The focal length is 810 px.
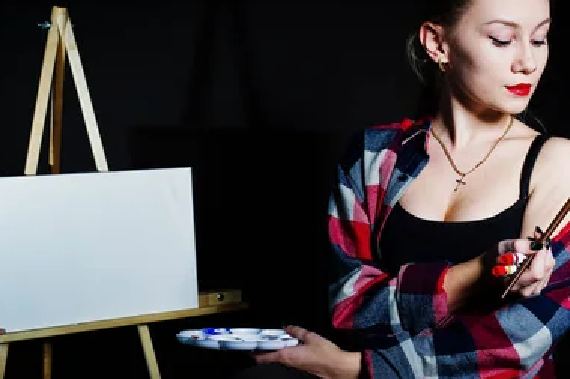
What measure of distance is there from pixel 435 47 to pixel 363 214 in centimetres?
32

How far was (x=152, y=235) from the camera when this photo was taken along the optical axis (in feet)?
5.66

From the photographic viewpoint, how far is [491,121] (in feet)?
4.74

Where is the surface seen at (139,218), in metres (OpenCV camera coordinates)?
(-0.31, 0.06, 1.71)

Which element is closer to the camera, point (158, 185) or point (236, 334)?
point (236, 334)

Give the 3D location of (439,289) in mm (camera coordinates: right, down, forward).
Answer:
(244, 158, 1288)

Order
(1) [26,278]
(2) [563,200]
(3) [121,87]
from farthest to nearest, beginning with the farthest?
(3) [121,87], (1) [26,278], (2) [563,200]

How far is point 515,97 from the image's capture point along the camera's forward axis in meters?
1.37

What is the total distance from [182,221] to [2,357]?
0.46 metres

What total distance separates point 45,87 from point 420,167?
0.80 meters

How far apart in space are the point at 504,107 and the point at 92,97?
106 cm

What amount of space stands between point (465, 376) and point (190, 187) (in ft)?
2.53

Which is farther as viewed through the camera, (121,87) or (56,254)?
(121,87)

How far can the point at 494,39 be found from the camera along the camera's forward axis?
1.35 meters

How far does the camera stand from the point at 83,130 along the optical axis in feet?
6.63

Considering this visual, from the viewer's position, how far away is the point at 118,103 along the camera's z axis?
2.03 metres

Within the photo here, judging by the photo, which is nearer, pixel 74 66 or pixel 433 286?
pixel 433 286

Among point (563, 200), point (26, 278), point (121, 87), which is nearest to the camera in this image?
point (563, 200)

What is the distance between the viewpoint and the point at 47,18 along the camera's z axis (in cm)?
193

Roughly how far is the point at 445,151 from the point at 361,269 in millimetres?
268

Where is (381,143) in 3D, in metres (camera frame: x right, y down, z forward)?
(0.18, -0.08, 1.51)

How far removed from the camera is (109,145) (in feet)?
6.68

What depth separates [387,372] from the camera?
47.7 inches
